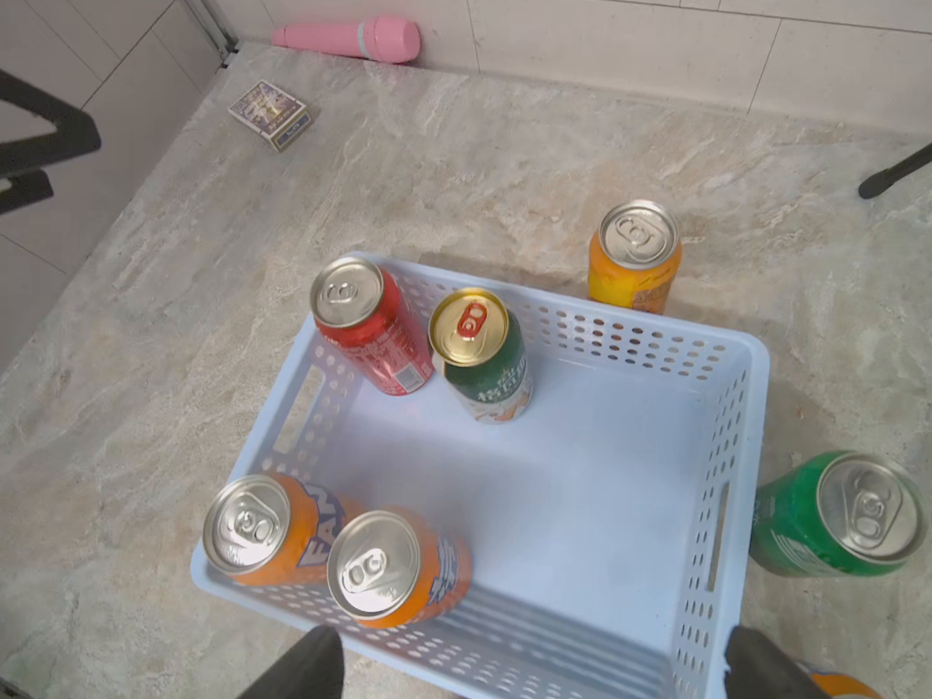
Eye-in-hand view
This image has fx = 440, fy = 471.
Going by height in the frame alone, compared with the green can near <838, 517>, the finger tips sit lower.
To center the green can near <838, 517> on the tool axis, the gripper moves 16.1 cm right and 7.0 cm down.
